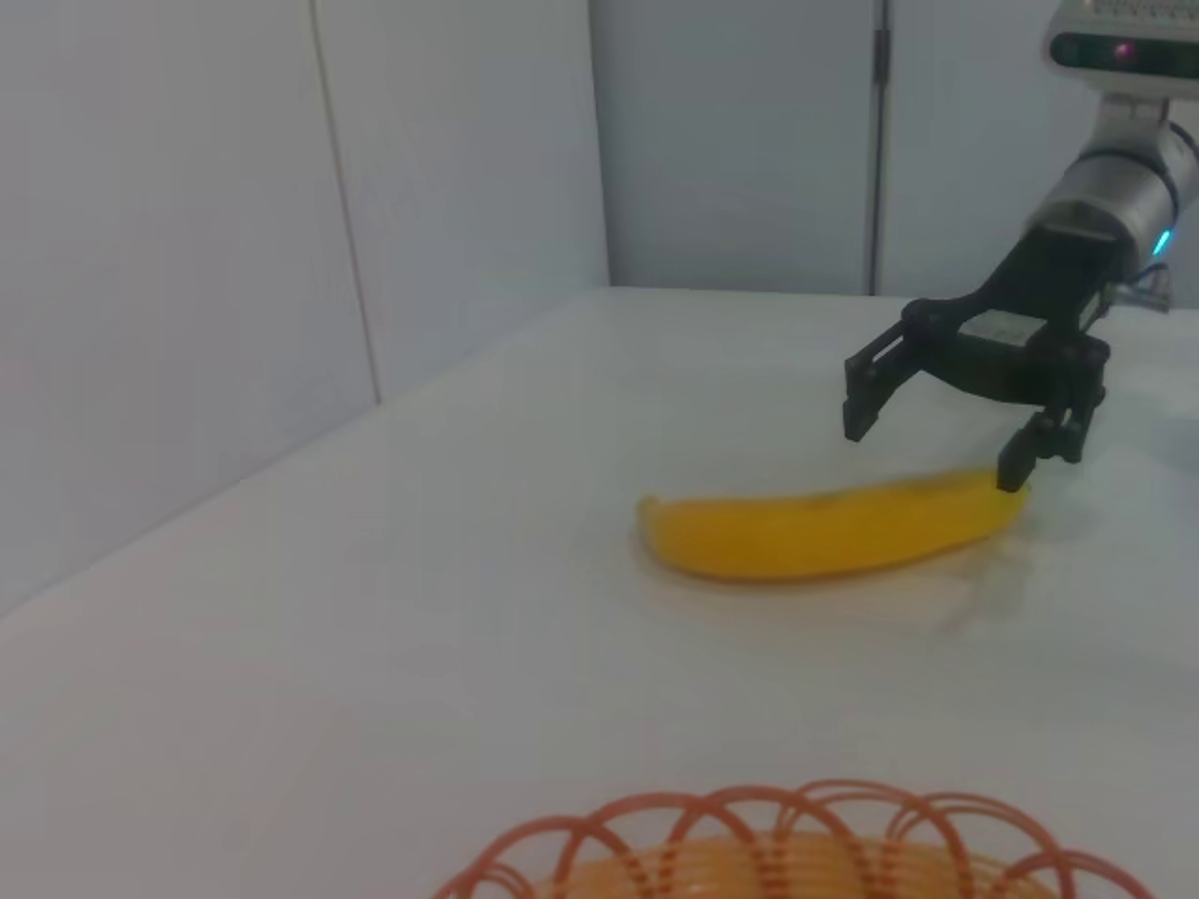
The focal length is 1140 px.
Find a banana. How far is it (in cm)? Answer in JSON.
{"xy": [825, 530], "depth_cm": 51.0}
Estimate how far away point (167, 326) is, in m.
0.618
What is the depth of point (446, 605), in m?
0.519
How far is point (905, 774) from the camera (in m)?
0.387
